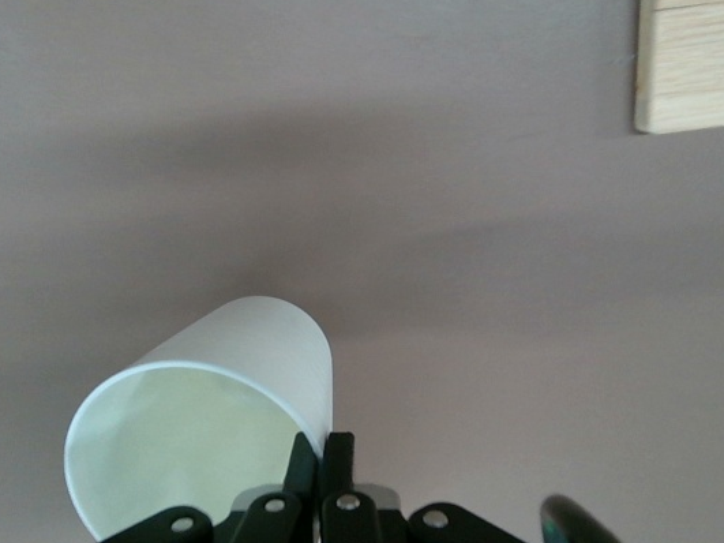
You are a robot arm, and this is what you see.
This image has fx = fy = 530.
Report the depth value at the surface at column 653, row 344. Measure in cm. 31.1 cm
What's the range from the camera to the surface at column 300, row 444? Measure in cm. 14.9 cm
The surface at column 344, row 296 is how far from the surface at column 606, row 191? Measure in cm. 15.2 cm
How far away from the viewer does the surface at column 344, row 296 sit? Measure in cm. 30.4 cm
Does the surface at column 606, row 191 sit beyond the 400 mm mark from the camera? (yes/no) no
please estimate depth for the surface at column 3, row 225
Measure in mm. 292 mm
